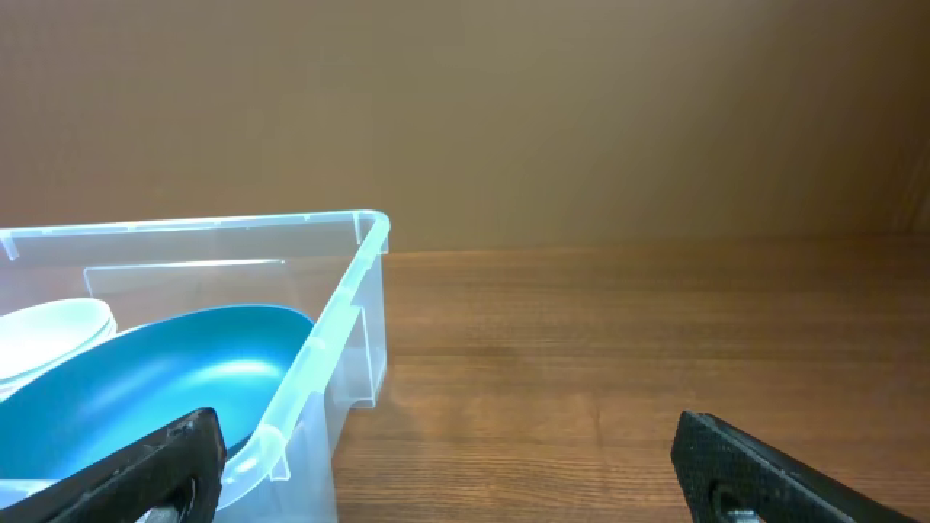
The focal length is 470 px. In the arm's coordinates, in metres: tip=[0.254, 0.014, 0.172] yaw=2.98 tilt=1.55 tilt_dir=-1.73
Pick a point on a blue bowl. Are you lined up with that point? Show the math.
Blue bowl: at (208, 358)
Going straight down, the gripper lands: below the picture
Offset right in the picture ~ -0.212 m
Offset up in the picture ~ 0.233 m
Picture right, in the arm's axes = (cos(yaw), sin(yaw)) = (cos(2.98), sin(2.98)) = (-0.987, 0.161)
Picture up, in the arm's axes = (-sin(yaw), cos(yaw)) = (-0.161, -0.987)
Move = offset right * picture right + offset up * picture up = -0.212 * (-0.987, 0.161) + 0.233 * (-0.161, -0.987) = (0.172, -0.264) m
New position = tip + move = (0.254, 0.014) + (0.172, -0.264) = (0.426, -0.250) m
Distance to move = sqrt(0.172**2 + (-0.264)**2) = 0.315 m
Lined up (within 0.02 m)? 0.315 >= 0.02, so no
